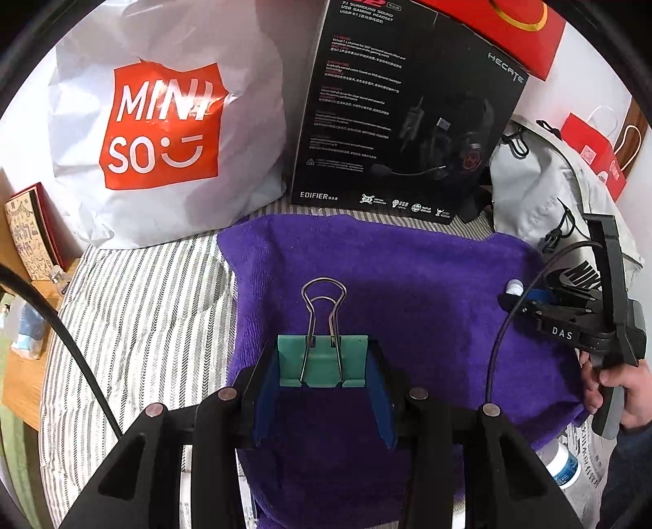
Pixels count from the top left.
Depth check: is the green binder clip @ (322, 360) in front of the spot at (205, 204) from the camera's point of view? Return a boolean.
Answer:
True
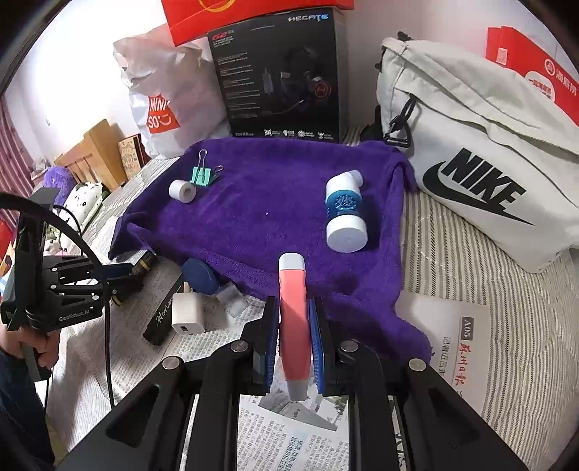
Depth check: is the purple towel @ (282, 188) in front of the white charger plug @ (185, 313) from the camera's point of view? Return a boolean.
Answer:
False
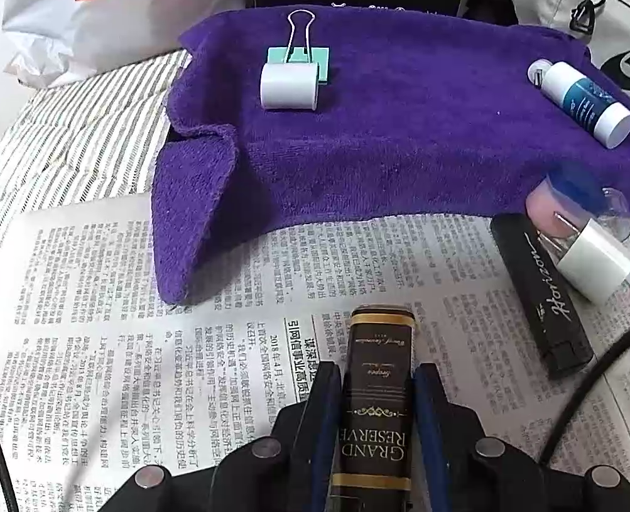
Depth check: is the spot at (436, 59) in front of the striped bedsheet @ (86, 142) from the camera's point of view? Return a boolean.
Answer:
False
